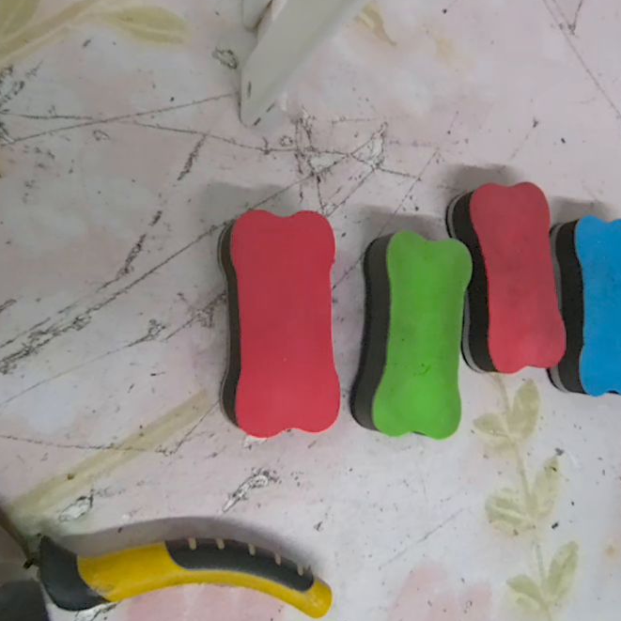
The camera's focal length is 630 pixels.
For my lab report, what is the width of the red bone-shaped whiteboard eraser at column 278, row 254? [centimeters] About 3.5 centimeters.
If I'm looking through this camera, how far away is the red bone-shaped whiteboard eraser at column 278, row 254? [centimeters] It's 21.8 centimeters away.
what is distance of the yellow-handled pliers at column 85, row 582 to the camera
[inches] Maybe 7.5 inches.
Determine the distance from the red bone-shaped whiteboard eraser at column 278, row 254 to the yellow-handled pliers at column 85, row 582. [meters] approx 0.112 meters
